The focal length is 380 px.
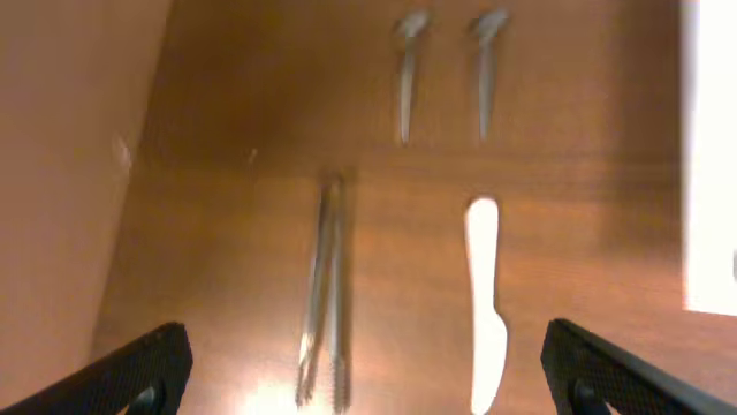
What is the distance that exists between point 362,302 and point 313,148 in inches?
6.61

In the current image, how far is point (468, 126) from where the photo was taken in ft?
1.12

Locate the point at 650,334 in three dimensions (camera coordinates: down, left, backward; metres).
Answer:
(0.093, -0.206, -0.271)

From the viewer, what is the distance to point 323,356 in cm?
36.1

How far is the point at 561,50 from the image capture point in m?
0.32

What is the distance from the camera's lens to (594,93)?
30.8cm

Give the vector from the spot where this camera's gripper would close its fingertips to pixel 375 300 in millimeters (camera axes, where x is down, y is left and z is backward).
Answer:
(52, -7, -255)

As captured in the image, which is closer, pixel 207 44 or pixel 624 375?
pixel 624 375

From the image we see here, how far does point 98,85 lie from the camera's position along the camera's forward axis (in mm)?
439

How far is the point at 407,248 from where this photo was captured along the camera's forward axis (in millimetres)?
347

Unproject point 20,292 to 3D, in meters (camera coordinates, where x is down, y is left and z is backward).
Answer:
(0.089, 0.374, -0.396)

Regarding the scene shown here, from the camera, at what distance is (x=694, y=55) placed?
28.6cm

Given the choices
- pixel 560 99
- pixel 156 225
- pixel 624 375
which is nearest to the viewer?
pixel 624 375

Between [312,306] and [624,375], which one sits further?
[312,306]

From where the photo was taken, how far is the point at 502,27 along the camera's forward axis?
34.4 centimetres

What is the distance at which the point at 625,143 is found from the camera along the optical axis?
29.5 centimetres

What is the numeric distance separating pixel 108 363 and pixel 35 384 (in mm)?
514

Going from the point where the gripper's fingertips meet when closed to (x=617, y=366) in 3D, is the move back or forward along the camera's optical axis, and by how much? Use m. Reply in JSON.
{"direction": "back", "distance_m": 0.027}

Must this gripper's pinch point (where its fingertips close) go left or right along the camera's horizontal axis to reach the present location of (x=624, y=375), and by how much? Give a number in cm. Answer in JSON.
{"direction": "right", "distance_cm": 4.7}

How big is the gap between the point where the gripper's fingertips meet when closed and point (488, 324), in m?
0.25

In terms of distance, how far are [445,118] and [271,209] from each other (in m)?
0.20

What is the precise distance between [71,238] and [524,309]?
0.50 metres

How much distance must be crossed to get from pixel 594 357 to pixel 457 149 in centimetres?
28.4

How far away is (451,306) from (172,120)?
415mm

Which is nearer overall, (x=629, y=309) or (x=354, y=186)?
(x=629, y=309)

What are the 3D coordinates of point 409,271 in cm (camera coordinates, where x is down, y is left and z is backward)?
(5.7, -3.6, -34.3)

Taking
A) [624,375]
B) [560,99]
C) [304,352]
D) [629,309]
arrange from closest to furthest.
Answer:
1. [624,375]
2. [629,309]
3. [560,99]
4. [304,352]
